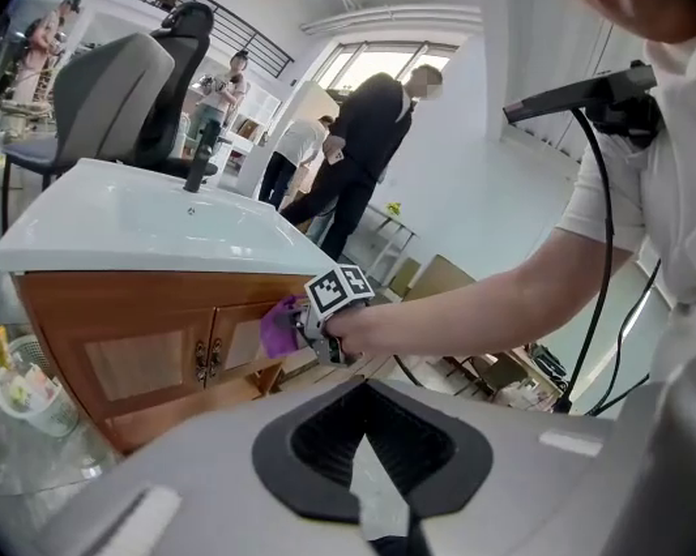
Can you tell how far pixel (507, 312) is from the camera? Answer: 20.4 cm
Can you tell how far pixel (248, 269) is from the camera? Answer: 34.0 cm
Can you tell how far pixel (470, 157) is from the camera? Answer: 218.8 cm
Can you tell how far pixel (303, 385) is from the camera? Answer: 97.4 cm
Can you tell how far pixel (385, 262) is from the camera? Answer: 258.7 cm
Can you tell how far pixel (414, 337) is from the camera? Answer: 26.0 cm
